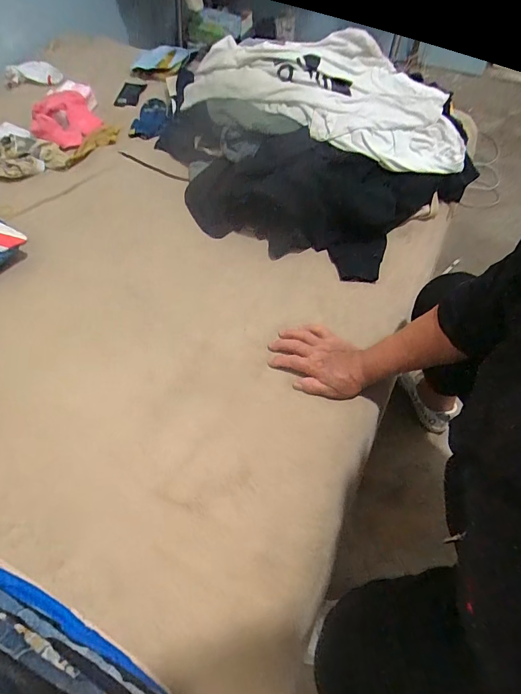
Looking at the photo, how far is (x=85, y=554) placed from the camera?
1.688ft

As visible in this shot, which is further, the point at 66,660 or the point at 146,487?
the point at 146,487

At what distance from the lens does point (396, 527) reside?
841 mm

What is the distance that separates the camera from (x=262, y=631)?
0.472m

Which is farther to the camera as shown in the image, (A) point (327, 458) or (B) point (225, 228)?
(B) point (225, 228)

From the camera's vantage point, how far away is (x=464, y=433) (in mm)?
455

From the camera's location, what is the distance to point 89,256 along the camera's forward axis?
860mm

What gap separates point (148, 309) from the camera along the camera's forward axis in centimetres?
77.2

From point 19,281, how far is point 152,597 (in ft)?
2.139

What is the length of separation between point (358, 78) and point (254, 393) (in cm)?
69.1

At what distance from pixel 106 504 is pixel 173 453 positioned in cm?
11.5

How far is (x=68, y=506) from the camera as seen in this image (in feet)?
1.786

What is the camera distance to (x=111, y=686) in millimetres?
373

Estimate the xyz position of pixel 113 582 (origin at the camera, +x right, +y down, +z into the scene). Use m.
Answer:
(-0.193, 0.308, 0.496)

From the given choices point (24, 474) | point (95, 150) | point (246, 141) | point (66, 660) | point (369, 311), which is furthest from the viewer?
point (95, 150)

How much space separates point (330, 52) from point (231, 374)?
2.111ft

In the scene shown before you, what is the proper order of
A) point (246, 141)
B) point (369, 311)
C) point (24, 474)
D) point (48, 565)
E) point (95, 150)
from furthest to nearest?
point (95, 150) > point (246, 141) > point (369, 311) > point (24, 474) > point (48, 565)

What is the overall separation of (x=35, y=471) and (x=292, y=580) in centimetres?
41.7

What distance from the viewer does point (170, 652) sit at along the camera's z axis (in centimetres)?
45.0

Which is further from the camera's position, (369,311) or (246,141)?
(246,141)

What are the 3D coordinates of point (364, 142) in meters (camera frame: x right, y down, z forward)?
(0.225, -0.440, 0.817)

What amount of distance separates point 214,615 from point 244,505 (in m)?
0.133

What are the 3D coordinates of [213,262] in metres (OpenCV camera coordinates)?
(-0.103, -0.186, 0.836)
